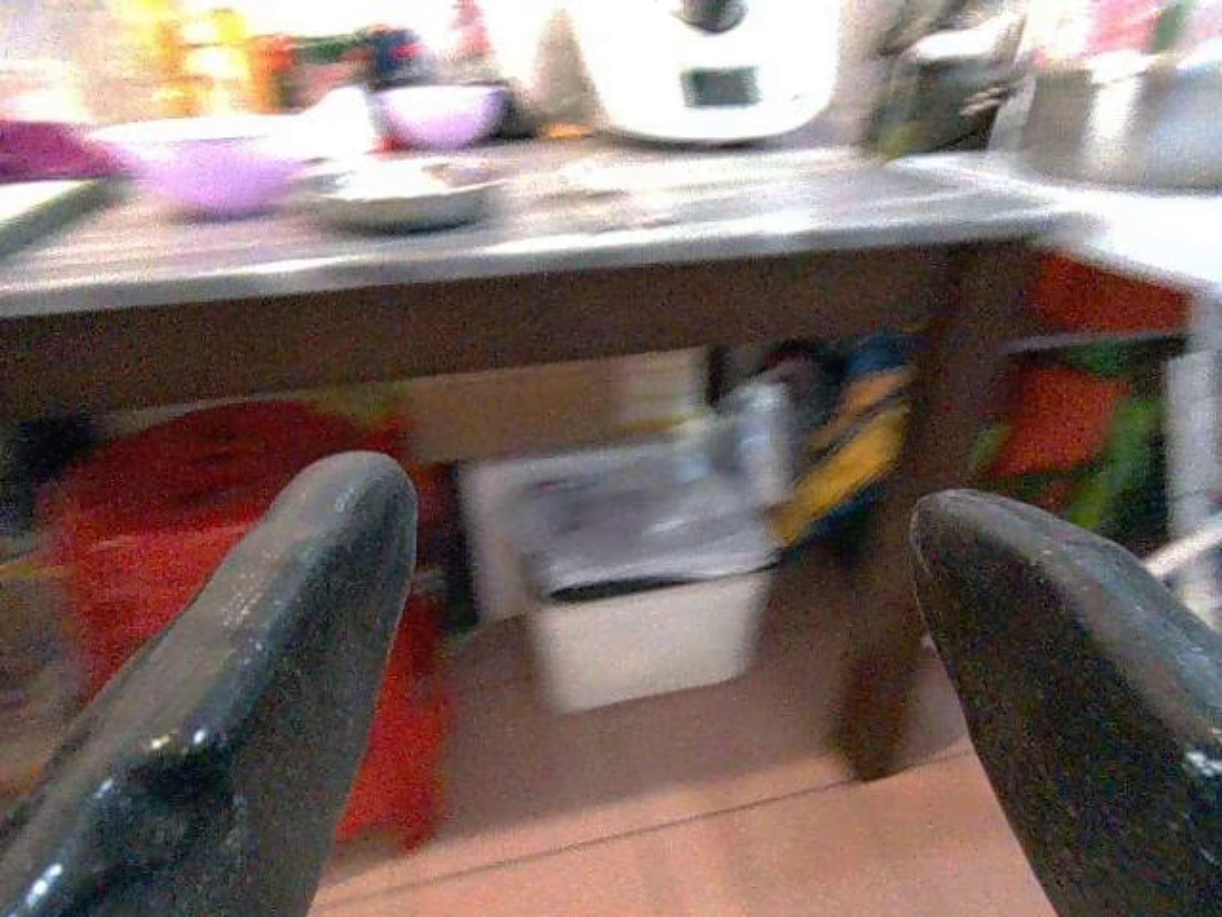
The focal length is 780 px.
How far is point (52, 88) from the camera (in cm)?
89.1
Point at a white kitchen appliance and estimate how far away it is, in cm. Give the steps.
Location: (680, 71)
Endpoints: (587, 71), (835, 71)
Span in the image = 835 - 587 = 248 px
Physical span ≈ 29.5 cm
Depth = focal length × physical span / span in the image = 780 × 29.5 / 248 = 92.8 cm
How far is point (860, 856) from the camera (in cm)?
90.8
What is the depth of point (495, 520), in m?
1.146
